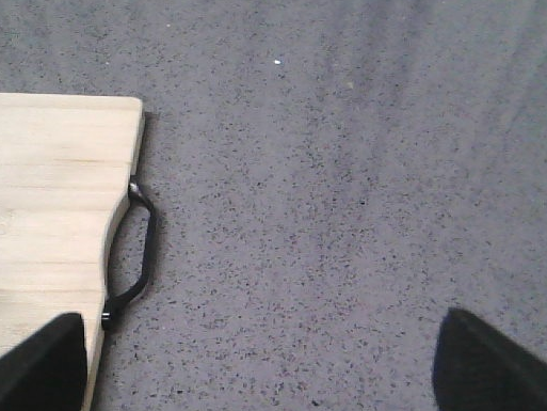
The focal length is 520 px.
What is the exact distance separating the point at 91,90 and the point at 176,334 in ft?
0.797

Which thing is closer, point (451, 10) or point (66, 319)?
point (66, 319)

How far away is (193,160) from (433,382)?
30.1cm

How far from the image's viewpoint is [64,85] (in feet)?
1.456

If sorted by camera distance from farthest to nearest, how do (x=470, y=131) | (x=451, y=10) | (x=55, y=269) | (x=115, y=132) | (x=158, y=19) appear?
(x=451, y=10), (x=158, y=19), (x=470, y=131), (x=115, y=132), (x=55, y=269)

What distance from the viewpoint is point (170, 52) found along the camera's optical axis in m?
0.486

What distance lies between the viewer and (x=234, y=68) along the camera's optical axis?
476 mm

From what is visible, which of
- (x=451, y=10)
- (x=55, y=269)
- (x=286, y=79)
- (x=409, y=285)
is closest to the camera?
(x=55, y=269)

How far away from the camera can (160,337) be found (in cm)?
29.8

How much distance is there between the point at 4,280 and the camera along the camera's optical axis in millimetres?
297

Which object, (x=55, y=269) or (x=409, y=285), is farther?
(x=409, y=285)

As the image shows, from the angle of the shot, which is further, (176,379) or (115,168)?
(115,168)

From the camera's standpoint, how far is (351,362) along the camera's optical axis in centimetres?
29.6

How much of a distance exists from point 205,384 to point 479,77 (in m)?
0.378

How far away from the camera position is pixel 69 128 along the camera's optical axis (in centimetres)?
38.2

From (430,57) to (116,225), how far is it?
0.342m

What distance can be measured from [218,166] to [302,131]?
0.079 meters

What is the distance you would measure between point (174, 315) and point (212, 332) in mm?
25

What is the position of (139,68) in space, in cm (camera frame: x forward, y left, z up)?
(46.7, 12.0, 12.2)

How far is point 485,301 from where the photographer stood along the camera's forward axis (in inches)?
12.96

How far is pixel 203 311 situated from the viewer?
0.311 metres

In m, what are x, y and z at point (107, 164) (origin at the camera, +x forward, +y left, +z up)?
(0.361, 0.115, 0.028)

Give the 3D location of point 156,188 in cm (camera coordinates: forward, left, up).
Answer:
(37.4, 8.4, 1.2)
